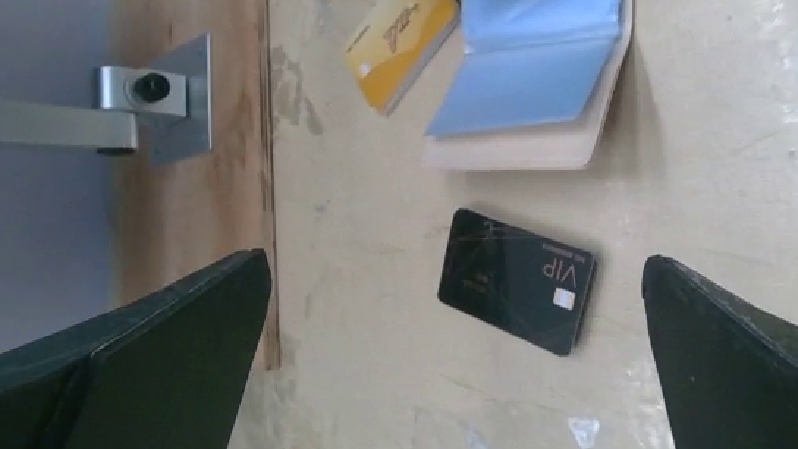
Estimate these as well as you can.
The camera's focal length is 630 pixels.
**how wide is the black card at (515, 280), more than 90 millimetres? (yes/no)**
No

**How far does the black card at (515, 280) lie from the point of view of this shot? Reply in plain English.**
From the lens, the black card at (515, 280) is about 33.3 centimetres away.

